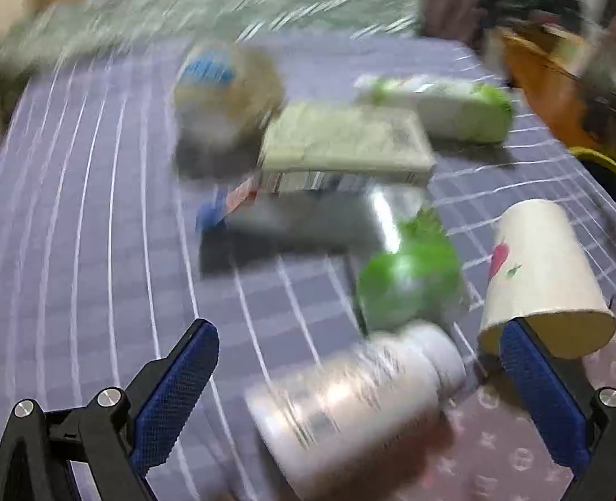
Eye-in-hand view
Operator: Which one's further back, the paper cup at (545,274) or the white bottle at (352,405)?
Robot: the paper cup
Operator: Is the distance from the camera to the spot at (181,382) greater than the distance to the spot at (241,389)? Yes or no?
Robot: no
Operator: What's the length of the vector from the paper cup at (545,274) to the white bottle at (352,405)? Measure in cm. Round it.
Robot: 11 centimeters
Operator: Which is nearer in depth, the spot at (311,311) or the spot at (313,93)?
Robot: the spot at (311,311)
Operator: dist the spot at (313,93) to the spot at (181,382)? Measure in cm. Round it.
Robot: 33 centimeters
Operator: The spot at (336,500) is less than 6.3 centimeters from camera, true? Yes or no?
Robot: no
